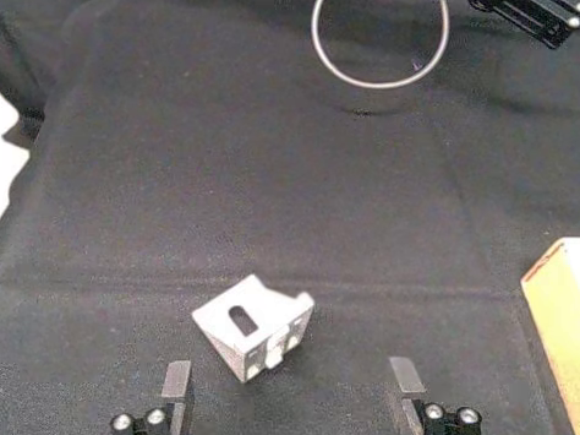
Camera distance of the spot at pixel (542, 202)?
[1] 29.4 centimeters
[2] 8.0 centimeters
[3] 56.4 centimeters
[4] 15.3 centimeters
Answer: 1
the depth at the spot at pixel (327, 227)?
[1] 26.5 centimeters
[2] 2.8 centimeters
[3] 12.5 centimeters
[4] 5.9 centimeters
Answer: 1
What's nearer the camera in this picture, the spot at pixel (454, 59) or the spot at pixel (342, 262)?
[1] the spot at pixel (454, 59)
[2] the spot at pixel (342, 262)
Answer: 2
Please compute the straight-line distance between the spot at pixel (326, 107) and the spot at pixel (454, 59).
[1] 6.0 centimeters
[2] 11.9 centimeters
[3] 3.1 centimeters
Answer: 2
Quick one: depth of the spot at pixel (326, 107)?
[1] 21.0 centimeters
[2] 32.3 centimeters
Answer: 2
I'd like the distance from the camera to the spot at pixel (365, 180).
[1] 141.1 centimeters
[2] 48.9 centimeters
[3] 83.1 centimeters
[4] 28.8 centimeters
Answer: 4
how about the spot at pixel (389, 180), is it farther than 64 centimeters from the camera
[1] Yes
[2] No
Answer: 2
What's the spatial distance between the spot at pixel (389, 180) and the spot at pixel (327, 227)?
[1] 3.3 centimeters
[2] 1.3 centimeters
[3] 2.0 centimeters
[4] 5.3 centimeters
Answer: 4
